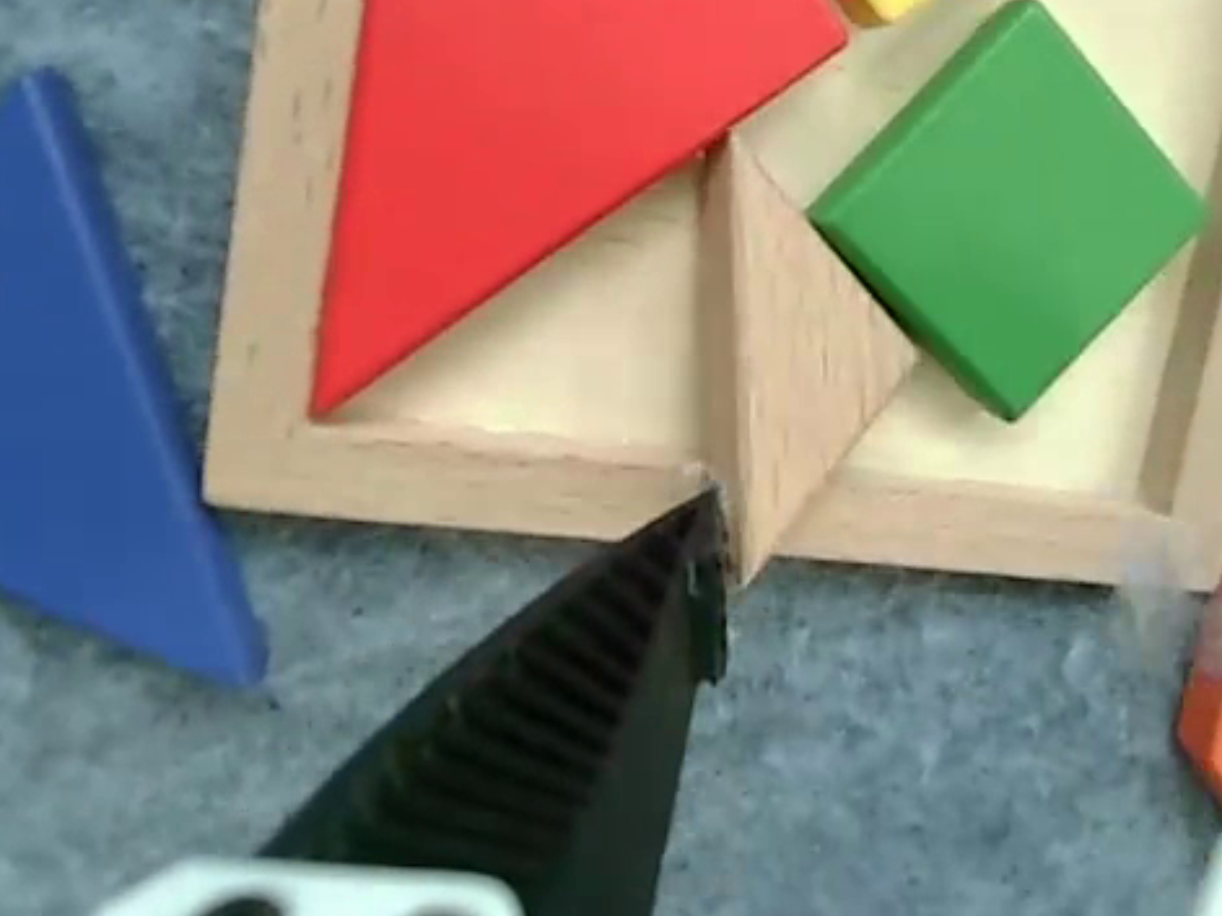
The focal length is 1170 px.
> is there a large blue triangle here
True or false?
True.
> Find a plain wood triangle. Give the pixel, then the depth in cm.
(790, 359), 13.1 cm
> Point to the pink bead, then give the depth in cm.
No pink bead visible.
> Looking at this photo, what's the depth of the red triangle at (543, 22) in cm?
Approx. 11.9 cm.
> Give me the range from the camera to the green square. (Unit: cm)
Approx. 13.4 cm.
